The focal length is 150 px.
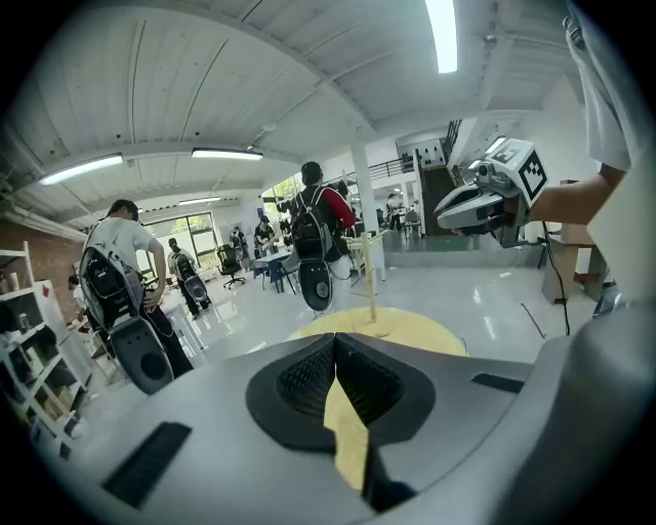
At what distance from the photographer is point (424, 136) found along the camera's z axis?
21.779ft

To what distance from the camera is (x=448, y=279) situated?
2085mm

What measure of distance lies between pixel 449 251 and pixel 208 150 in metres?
4.27

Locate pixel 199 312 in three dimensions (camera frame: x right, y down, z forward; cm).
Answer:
(-260.8, 107.4, 246.1)

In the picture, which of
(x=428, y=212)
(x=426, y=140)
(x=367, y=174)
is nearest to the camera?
(x=367, y=174)

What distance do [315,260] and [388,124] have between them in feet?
9.55

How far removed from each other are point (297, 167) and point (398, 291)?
11.838 ft

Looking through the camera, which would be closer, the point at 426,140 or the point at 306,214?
the point at 306,214

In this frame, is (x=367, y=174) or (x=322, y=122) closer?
(x=322, y=122)

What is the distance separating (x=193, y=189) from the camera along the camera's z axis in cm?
285.6

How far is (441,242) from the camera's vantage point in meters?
3.13

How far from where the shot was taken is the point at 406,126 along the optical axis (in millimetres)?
2073

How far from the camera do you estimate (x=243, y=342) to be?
63.94 inches

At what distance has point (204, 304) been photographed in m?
2.56

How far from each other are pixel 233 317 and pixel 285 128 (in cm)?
331.3

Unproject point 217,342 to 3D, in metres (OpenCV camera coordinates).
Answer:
(-1.468, 1.109, 1.619)

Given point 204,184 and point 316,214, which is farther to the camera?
point 204,184

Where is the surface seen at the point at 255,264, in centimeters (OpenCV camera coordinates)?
(-146.6, 10.6, 288.9)

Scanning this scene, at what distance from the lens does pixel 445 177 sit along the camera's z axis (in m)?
5.61

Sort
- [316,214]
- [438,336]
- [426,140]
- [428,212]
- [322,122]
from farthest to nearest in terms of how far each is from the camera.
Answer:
1. [426,140]
2. [428,212]
3. [322,122]
4. [316,214]
5. [438,336]

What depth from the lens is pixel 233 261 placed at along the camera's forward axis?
153.44 inches

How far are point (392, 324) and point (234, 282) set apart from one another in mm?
4551

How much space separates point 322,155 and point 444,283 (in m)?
3.58
